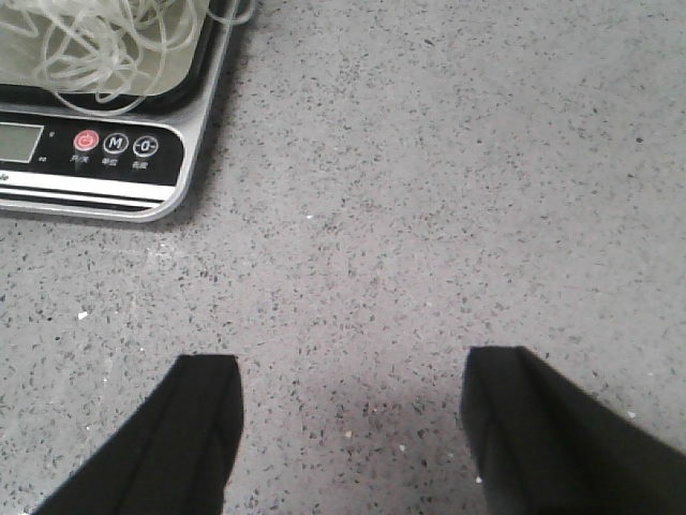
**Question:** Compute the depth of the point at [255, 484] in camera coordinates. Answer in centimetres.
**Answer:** 20.9 centimetres

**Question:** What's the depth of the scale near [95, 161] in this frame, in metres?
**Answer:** 0.250 metres

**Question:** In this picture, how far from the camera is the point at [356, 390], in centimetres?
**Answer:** 22.5 centimetres

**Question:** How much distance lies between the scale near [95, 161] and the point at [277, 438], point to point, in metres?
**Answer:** 0.152 metres

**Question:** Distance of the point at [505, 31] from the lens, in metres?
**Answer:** 0.319 metres

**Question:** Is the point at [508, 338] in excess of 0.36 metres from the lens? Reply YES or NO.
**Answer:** NO

